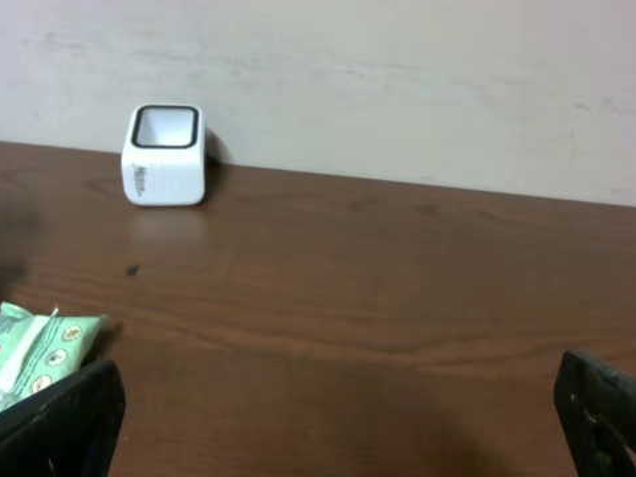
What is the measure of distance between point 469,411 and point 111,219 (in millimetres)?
398

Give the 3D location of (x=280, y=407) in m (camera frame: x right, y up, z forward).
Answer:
(-0.025, -0.112, 0.285)

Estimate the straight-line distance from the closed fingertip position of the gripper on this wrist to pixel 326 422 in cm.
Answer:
20.2

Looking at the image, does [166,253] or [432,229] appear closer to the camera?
[166,253]

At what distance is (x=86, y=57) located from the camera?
55.1 centimetres

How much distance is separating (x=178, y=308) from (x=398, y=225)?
10.53 inches

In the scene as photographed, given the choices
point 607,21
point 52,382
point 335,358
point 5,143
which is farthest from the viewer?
point 5,143

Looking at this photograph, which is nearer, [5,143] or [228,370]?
[228,370]

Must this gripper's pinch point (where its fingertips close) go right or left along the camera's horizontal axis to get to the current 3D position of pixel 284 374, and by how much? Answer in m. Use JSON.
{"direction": "left", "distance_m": 0.027}

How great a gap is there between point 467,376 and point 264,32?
0.438 m

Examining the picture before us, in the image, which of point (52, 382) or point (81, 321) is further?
point (81, 321)

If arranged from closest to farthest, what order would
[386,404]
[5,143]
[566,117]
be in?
[386,404] < [566,117] < [5,143]

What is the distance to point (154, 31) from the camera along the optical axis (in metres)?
0.525

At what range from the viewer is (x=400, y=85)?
1.745ft

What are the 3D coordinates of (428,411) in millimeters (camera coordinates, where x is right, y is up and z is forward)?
(76, -118, 290)

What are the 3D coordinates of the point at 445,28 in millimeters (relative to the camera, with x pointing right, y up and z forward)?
(149, 244, 492)

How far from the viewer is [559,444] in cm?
27.4

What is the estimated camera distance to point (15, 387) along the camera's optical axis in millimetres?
257

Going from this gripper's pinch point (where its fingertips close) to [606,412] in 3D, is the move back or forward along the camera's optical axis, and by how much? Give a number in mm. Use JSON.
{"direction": "back", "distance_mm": 18}

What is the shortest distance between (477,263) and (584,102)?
265 millimetres

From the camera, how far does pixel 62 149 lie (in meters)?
0.623

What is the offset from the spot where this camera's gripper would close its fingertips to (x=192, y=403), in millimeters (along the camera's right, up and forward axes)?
(-85, -74, 189)

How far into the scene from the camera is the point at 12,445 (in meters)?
0.065

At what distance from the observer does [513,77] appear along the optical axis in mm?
513

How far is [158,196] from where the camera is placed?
482 millimetres

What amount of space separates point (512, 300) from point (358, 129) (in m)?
0.294
